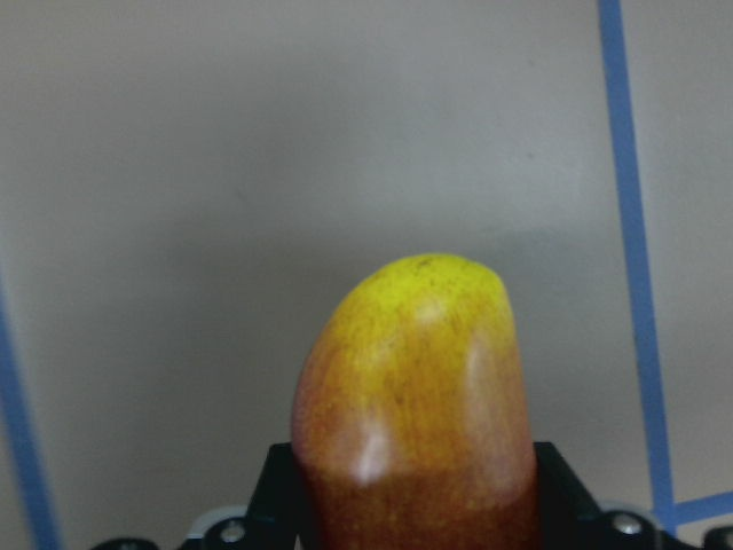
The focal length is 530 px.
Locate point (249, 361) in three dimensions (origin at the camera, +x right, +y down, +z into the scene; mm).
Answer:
(-44, 30, 192)

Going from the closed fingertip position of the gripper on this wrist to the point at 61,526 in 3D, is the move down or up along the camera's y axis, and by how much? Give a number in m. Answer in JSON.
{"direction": "down", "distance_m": 0.031}

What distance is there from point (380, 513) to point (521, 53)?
0.166 meters

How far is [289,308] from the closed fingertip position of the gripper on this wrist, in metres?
0.070

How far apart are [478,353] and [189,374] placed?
0.113 m

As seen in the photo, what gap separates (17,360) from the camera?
182 millimetres

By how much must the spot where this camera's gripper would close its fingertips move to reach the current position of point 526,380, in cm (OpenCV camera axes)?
(4.9, -1.7, 4.6)

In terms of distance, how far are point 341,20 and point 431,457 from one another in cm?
15.1

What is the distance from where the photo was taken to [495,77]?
19.6 cm

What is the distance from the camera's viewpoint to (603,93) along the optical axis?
20.1 cm

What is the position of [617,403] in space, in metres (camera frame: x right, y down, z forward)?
(0.099, 0.050, 0.211)

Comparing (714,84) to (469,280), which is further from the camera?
(714,84)

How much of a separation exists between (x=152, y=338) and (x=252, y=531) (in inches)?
3.92

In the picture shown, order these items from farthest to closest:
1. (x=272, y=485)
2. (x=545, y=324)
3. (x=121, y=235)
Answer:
(x=545, y=324) > (x=121, y=235) > (x=272, y=485)

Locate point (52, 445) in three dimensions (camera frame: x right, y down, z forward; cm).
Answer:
(-11.1, 5.9, 18.5)

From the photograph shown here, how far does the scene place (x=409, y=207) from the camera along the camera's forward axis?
0.642 ft

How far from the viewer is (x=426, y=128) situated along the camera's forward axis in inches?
7.66

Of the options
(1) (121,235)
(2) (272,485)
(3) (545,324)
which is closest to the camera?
(2) (272,485)

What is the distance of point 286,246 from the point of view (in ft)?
0.628

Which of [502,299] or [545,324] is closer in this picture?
[502,299]

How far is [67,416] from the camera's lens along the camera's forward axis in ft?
0.608

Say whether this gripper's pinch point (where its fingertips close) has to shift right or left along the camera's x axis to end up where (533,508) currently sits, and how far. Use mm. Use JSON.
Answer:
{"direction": "right", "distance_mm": 28}

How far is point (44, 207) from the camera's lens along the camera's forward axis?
0.592 feet

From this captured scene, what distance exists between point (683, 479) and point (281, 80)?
223 mm

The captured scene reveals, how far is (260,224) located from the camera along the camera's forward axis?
190mm

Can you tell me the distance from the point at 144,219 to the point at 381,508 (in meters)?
0.127
